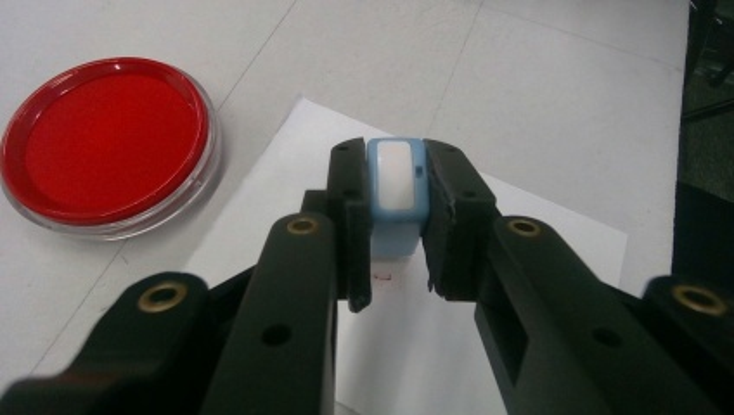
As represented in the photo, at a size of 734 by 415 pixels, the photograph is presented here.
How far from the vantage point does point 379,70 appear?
181 mm

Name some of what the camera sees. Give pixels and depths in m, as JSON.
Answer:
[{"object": "light-blue stamp", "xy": [395, 191], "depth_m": 0.101}]

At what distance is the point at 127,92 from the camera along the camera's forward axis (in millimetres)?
155

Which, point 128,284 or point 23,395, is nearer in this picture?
point 23,395

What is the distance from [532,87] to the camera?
181 mm

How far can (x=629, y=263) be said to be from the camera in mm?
148

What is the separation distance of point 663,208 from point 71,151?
242 mm

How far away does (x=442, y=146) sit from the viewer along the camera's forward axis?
10.9cm

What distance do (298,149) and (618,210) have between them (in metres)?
0.14

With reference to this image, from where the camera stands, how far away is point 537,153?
0.547ft

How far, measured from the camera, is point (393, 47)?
18.8cm

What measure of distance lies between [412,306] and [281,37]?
0.475 feet

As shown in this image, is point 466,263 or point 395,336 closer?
point 466,263

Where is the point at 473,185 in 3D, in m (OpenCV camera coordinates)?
(0.025, -0.005, 0.089)

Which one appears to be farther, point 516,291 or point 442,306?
point 442,306

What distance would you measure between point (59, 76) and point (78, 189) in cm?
5.2

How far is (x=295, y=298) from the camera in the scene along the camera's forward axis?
60 millimetres

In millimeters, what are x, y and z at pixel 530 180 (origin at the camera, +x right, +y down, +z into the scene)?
(70, -12, 161)
